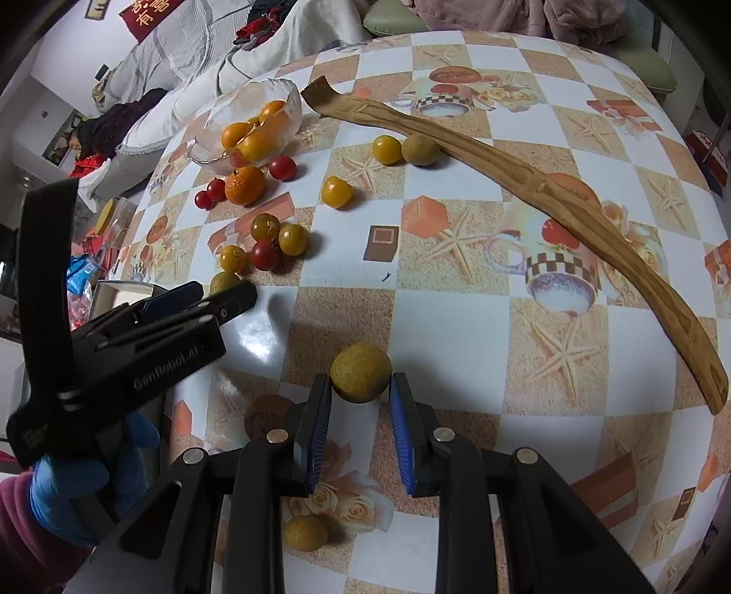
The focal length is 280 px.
To turn away from the orange at (x=245, y=184), should the wrist camera pan left or right?
right
If fog creeps into the image from the top edge, which of the yellow-green round fruit at (x=361, y=368) or the orange at (x=245, y=184) is swallowed first?
the orange
If the yellow-green round fruit at (x=361, y=368) and the orange at (x=245, y=184) swapped places, would the yellow-green round fruit at (x=361, y=368) end up closer to the camera than it is now?
no
Moving at the same steady speed straight from the camera, which could the gripper reach last, the yellow-green round fruit at (x=361, y=368) or the orange at (x=245, y=184)?
the orange
From the viewpoint of someone standing in front of the camera but facing away from the lens, on which side, right or left, does the orange at (x=245, y=184) sit relative to the yellow-green round fruit at (x=361, y=368)?
left
